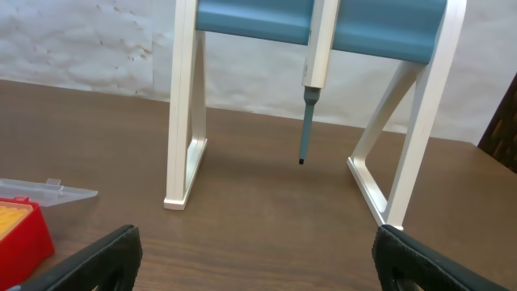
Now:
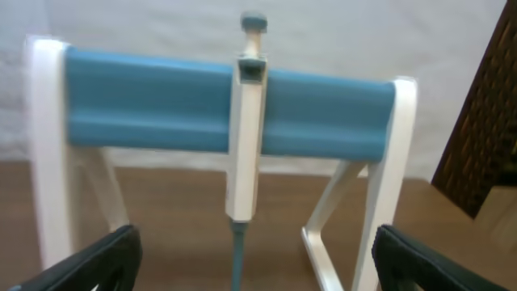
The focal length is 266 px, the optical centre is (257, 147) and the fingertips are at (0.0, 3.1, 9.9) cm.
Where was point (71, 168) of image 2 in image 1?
[194, 49]
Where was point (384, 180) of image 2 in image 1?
[428, 84]
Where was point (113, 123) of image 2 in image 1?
[226, 14]
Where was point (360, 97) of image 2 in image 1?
[416, 4]
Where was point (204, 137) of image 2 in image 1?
[291, 29]
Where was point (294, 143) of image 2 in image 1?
[359, 41]
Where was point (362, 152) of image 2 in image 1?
[413, 53]
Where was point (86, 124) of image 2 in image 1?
[207, 13]
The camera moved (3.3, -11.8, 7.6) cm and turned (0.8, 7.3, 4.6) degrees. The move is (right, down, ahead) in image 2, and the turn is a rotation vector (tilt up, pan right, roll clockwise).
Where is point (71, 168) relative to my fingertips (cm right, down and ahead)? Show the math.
Same point in image 1: (194, 49)
Lens distortion: small
Without the rotation = (194, 49) rotated by (-0.8, -7.3, -4.6) degrees = (149, 56)
Parallax in y = 56 - 168 = -112 px
Pixels from centre = 56 - 147 = -91 px
Depth = (focal length * move down - pixels from centre * move ahead) / parallax = (266 * (-11.8) - (-91) * 7.6) / (-112) = (-3138.8 - (-691.6)) / (-112) = -2447.2 / (-112) = 21.8 cm
Right of the camera: about -15.4 cm
Down from the camera: about 1.7 cm
Offset = (right, down, depth) - fingertips = (-15.4, 1.7, 21.8) - (0.0, 3.1, 9.9) = (-15.4, -1.4, 11.9) cm
Between the fingers? no
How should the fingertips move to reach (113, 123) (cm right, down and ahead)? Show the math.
Same point in image 1: (226, 14)
Lens distortion: small
Without the rotation = (226, 14) rotated by (-0.8, -7.3, -4.6) degrees = (181, 20)
Parallax in y = 20 - 123 = -103 px
Pixels from centre = 20 - 147 = -127 px
Depth = (focal length * move down - pixels from centre * move ahead) / parallax = (266 * (-11.8) - (-127) * 7.6) / (-103) = (-3138.8 - (-965.2)) / (-103) = -2173.6 / (-103) = 21.1 cm
Right of the camera = (x - centre x) * depth / focal length = (113 - 257) * 21.1 / 266 = -11.4 cm
Down from the camera = (y - centre y) * depth / focal length = (123 - 147) * 21.1 / 266 = -1.9 cm
Offset = (right, down, depth) - fingertips = (-11.4, -1.9, 21.1) - (0.0, 3.1, 9.9) = (-11.4, -5.0, 11.2) cm
Between the fingers? no
